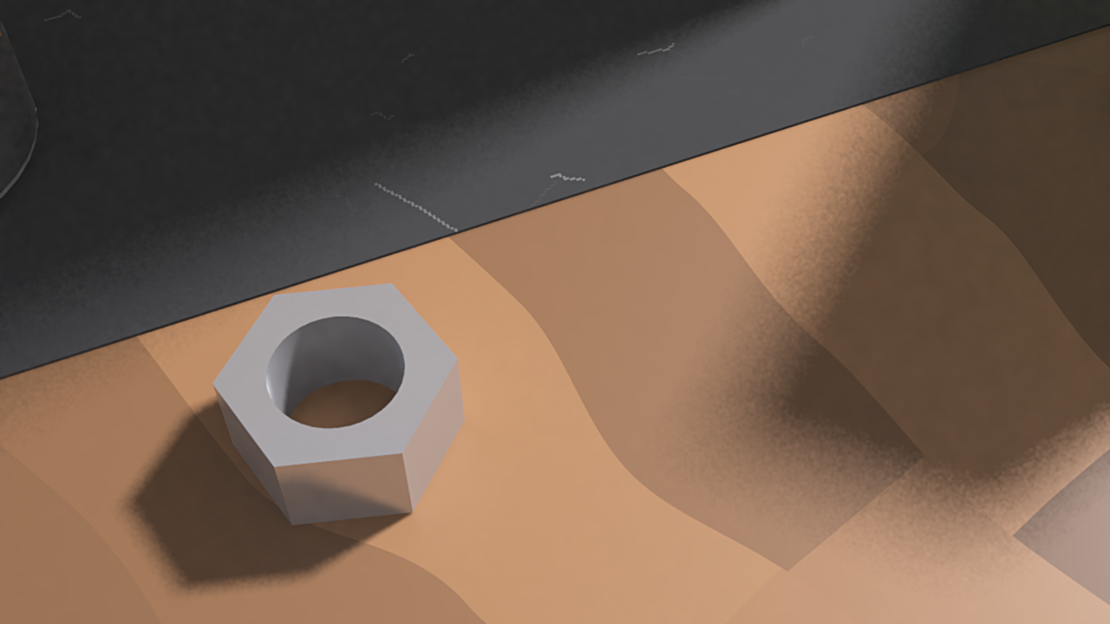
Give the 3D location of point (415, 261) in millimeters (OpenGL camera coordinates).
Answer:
(-24, 9, -261)

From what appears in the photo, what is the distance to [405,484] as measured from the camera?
0.223 metres

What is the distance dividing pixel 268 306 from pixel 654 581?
0.240 ft

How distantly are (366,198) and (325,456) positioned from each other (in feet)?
0.222

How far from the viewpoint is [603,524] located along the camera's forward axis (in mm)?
228

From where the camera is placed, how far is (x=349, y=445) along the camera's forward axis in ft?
0.714

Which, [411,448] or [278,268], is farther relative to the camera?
[278,268]

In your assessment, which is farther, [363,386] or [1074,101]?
[1074,101]

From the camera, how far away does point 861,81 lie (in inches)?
11.28

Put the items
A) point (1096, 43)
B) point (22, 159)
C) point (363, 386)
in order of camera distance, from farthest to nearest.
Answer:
1. point (1096, 43)
2. point (22, 159)
3. point (363, 386)

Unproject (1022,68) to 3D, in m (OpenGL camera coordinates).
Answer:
(0.090, 0.047, -0.289)

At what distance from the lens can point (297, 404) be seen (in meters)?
0.242

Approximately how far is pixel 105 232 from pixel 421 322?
0.070 meters

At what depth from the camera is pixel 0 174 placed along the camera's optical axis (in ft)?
0.865

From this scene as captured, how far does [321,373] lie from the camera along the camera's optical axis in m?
0.242

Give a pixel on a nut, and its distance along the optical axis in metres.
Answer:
(323, 355), 0.239 metres

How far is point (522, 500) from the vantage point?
231 mm
